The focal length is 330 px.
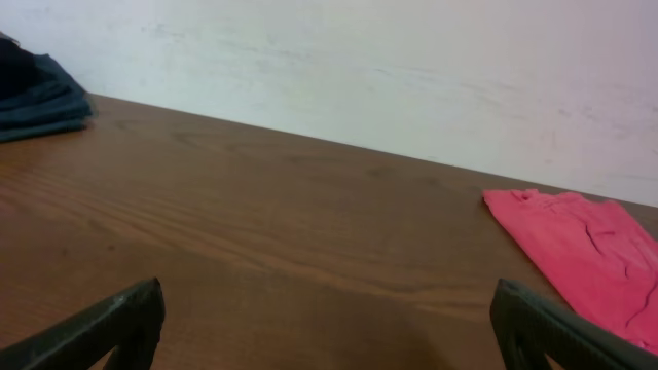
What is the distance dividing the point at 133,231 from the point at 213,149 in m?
0.209

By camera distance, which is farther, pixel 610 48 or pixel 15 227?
pixel 610 48

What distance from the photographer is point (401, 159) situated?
58.8 cm

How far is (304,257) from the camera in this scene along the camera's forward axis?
34.9cm

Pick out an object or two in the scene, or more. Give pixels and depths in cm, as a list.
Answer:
- white wall [412,71]: 52.8 cm

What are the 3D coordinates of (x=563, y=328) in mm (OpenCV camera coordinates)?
(49, 30, 68)

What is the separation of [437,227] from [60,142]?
0.542m

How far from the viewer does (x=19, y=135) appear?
0.467 meters

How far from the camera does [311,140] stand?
2.001ft

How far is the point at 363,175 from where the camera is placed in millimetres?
519

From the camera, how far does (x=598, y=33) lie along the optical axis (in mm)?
464

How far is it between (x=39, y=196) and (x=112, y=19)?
373 millimetres

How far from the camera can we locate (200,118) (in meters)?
0.623

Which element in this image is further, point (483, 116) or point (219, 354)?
point (483, 116)

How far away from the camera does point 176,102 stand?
24.95 inches

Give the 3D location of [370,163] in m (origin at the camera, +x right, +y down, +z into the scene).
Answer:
(0.074, -0.033, 0.559)

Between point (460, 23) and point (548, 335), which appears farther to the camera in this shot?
point (460, 23)

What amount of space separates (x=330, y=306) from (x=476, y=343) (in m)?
0.130
